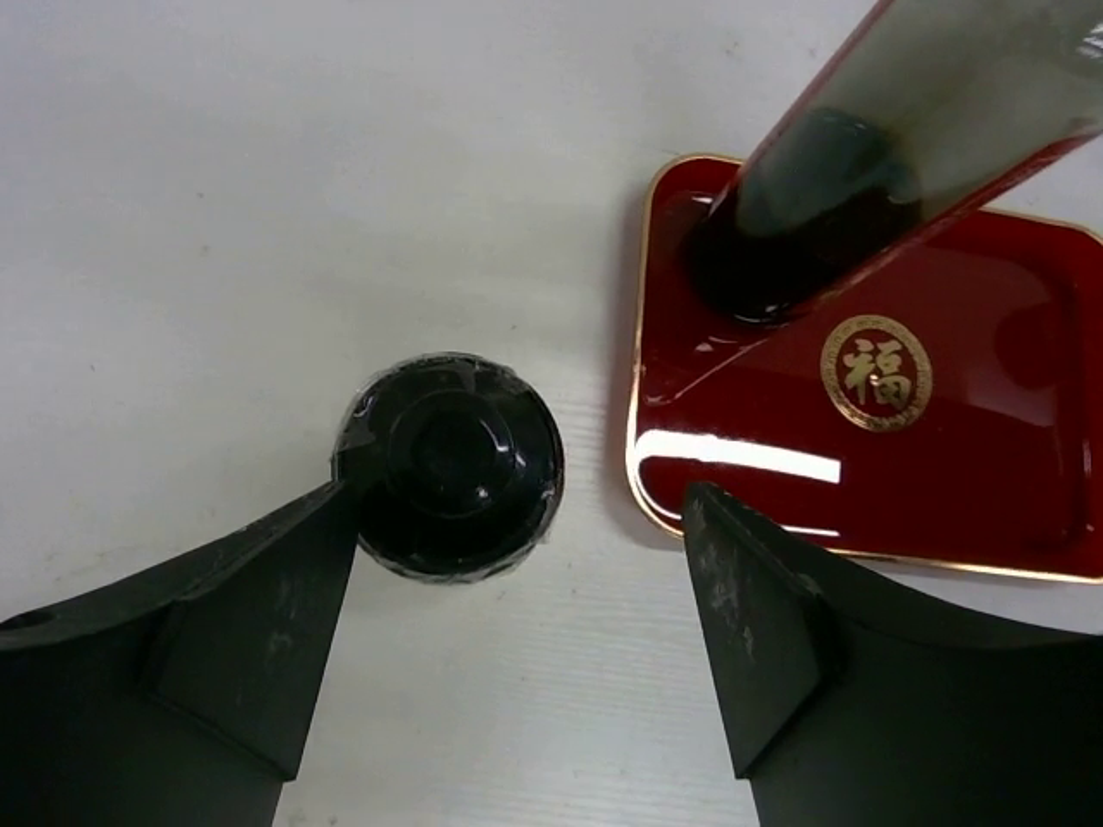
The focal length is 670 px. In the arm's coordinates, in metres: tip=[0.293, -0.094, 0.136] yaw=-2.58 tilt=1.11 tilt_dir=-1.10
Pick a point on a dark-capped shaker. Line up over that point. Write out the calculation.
Dark-capped shaker: at (448, 462)
Spot straight below the gripper: (517, 497)
Gap right in the image ≈ -0.015 m
Gap up in the image ≈ 0.006 m
Image right, in the arm's axes = (cos(yaw), sin(yaw)) = (cos(-2.58), sin(-2.58)) = (-0.846, -0.533)
Image up, in the arm's axes = (-sin(yaw), cos(yaw)) = (0.533, -0.846)
Move = gap right × image right + gap up × image up = -0.015 × (-0.846, -0.533) + 0.006 × (0.533, -0.846) = (0.016, 0.003) m
Target = tip + move = (0.293, -0.094) + (0.016, 0.003) = (0.309, -0.091) m
Distance to move = √(0.016² + 0.003²) = 0.016 m
Lined up to begin with (within 0.02 m)? 0.016 < 0.02, so yes
